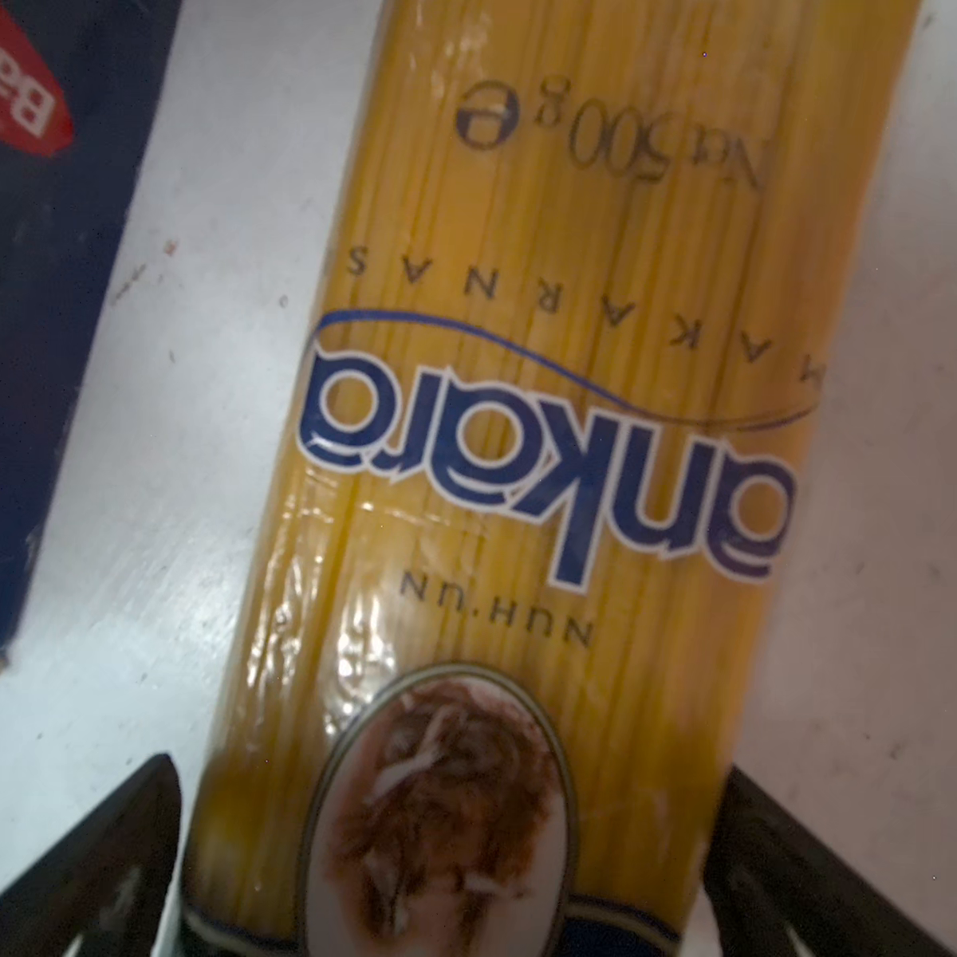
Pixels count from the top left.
[request] remaining fingertip advance to the dark-blue Ankara bag @ (560, 413)?
[reply] About 0.9 centimeters
[request] Must the jaws be moved left so they line up with the dark-blue Ankara bag @ (560, 413)? Yes or no?
[reply] No
[request] In the gripper's own coordinates, how far up or down is the dark-blue Ankara bag @ (560, 413) from its approach axis?
[reply] Up: 6.2 centimeters
